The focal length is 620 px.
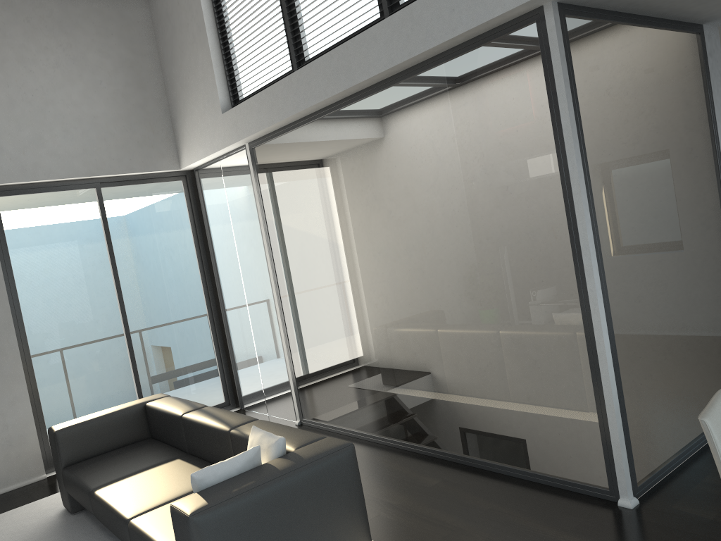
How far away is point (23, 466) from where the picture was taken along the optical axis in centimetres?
562

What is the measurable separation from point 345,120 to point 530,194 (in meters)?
1.71

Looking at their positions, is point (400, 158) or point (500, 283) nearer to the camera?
point (500, 283)

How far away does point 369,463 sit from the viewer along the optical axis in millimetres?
4645

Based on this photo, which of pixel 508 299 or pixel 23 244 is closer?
pixel 508 299

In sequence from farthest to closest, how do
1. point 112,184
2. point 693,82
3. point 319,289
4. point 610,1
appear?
point 112,184 > point 319,289 > point 693,82 > point 610,1

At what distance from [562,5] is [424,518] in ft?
9.63

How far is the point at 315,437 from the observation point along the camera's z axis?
132 inches

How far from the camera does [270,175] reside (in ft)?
18.4

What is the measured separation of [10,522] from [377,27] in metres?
4.49

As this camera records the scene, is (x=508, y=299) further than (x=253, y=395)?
No

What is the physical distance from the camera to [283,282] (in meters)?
5.76

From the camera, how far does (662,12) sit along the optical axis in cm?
381

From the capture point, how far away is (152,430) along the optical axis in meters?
4.94

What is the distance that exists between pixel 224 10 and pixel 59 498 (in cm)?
446

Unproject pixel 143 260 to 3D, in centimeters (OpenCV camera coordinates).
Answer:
(-227, -10, 652)

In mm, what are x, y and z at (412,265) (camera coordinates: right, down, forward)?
(367, -37, 4371)

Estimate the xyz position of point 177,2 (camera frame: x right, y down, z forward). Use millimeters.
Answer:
(-1776, -2605, 6070)

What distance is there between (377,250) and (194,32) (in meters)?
2.99

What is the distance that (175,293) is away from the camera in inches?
264

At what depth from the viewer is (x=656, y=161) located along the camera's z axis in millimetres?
3801

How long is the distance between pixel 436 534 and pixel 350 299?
6.73 feet

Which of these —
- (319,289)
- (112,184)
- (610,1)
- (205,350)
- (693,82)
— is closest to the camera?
(610,1)
